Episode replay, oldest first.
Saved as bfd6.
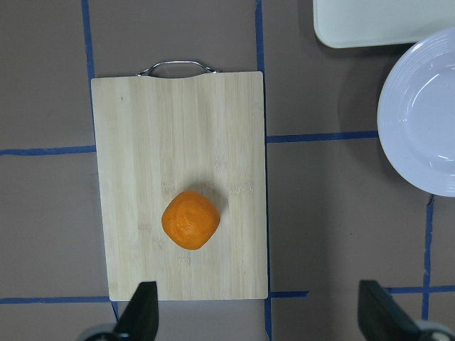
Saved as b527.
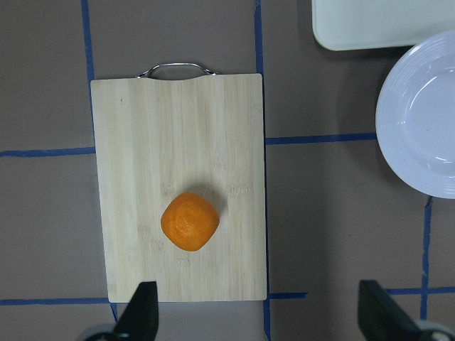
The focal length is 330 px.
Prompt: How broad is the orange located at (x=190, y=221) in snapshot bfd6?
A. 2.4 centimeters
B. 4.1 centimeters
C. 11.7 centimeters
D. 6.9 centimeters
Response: D

